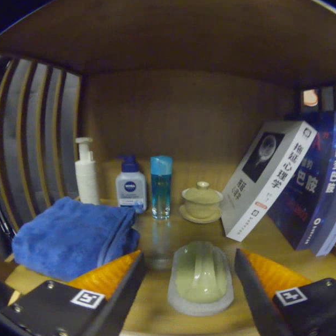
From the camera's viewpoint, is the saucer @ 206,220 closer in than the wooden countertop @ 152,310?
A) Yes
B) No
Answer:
B)
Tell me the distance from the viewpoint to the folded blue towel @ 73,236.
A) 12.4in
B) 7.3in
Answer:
B)
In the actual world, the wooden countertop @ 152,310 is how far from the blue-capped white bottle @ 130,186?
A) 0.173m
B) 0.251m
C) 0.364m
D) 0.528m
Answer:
B)
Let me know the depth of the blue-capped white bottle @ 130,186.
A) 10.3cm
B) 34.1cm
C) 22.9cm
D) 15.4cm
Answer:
B)
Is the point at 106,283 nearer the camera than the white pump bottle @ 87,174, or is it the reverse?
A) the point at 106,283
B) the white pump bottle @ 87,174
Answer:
A)
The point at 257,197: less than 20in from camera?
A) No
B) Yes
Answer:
B)
